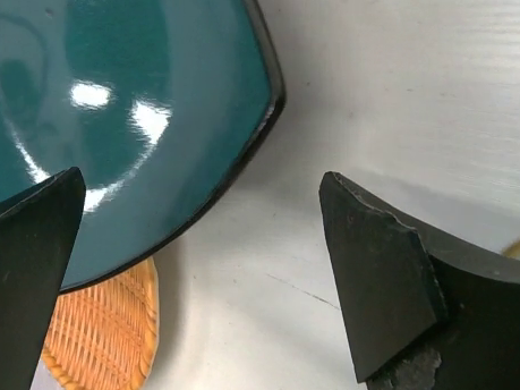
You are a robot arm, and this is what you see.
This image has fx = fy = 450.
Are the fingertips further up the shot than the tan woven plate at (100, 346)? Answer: yes
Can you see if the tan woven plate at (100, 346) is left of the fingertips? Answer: yes
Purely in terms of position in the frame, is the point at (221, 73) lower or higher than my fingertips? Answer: higher
